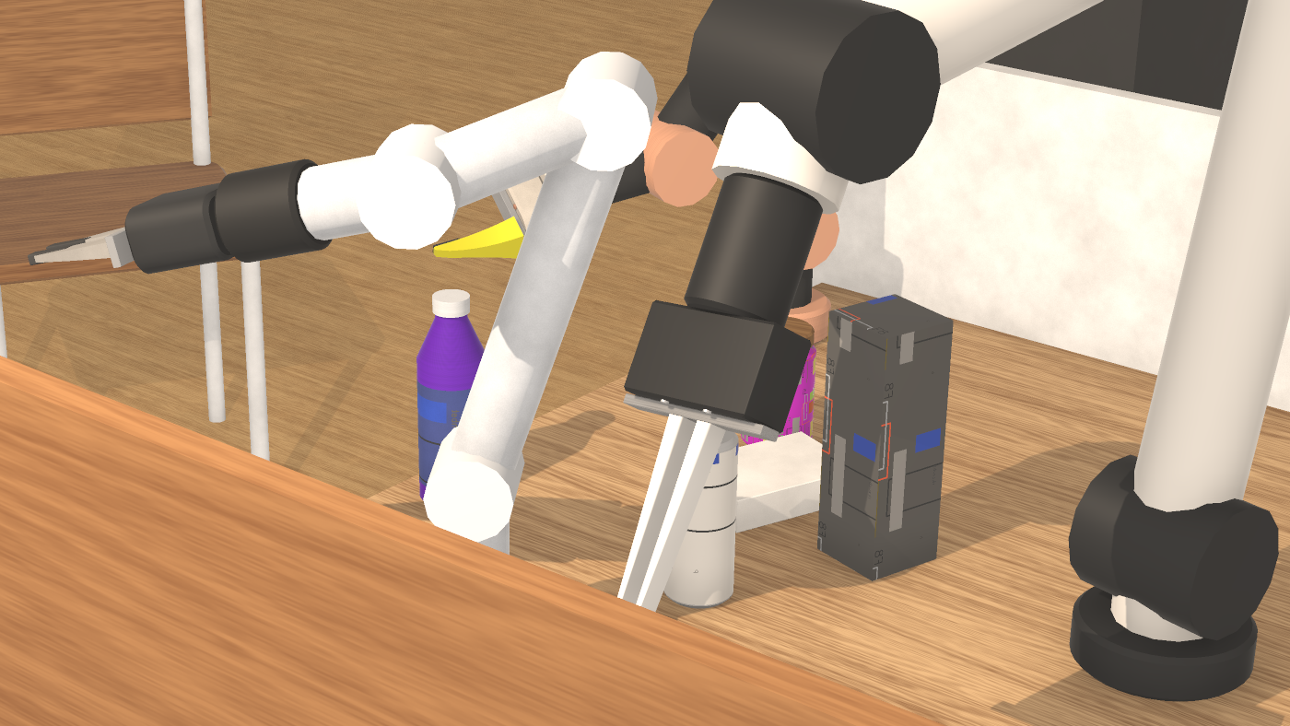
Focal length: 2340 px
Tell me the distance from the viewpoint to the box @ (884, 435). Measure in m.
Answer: 1.76
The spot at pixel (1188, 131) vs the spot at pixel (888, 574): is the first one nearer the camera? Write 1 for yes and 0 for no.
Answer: 0
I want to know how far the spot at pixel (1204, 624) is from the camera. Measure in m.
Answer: 1.62
